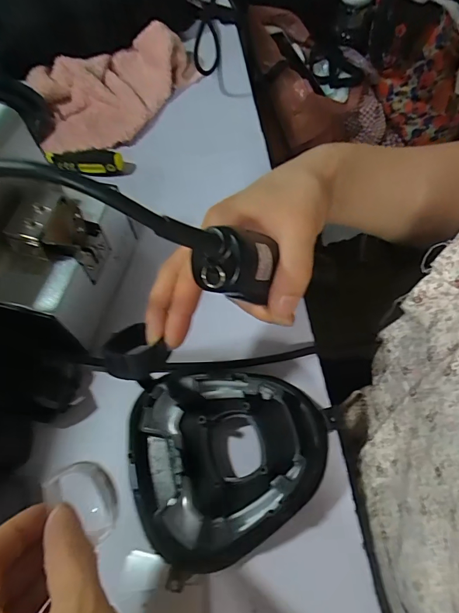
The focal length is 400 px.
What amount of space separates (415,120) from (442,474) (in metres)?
0.860

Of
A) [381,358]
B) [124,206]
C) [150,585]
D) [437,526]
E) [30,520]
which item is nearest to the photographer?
[124,206]

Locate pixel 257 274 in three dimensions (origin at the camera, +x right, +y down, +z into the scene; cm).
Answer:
(1.6, -1.8, 22.8)

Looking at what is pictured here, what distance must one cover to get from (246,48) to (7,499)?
2.365ft

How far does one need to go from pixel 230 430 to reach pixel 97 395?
0.114 meters

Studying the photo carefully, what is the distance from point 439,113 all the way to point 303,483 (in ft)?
2.838

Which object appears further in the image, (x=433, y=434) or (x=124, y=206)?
(x=433, y=434)

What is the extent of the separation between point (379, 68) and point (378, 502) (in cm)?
83.9

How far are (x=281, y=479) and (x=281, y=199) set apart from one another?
18.2cm

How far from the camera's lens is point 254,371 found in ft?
1.109

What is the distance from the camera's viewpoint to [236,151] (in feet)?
1.632

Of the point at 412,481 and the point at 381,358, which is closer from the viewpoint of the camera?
the point at 412,481

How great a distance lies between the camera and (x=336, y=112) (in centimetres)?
79.1

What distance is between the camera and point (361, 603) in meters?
0.268

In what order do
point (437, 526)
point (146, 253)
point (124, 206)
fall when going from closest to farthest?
point (124, 206)
point (437, 526)
point (146, 253)

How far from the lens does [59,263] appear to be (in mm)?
301

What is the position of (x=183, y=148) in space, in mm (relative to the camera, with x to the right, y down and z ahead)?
(-57, -192, 490)

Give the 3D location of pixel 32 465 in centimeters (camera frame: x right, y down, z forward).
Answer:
(-15.1, 12.3, 31.0)

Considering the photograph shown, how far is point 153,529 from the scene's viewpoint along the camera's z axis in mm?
276

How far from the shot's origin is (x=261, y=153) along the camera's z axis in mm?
496

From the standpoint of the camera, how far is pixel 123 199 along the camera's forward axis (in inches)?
6.58

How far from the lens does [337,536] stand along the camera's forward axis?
283mm
